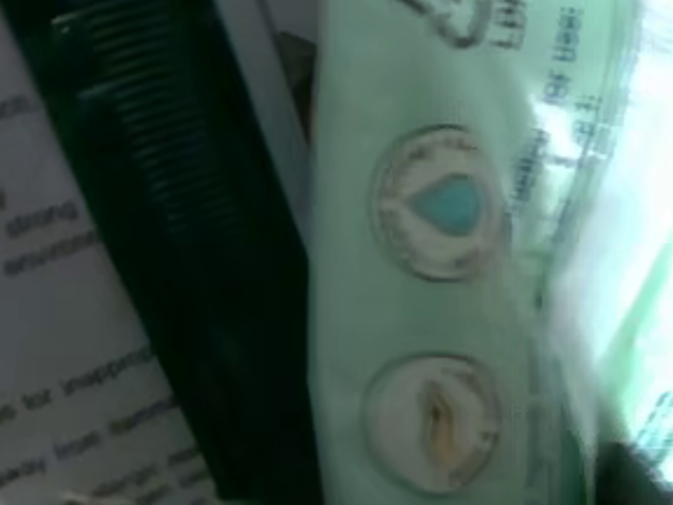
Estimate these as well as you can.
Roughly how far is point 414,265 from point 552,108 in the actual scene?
0.8 inches
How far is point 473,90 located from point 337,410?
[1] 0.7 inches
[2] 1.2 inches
2
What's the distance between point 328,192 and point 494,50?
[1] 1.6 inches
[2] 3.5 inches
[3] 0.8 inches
3
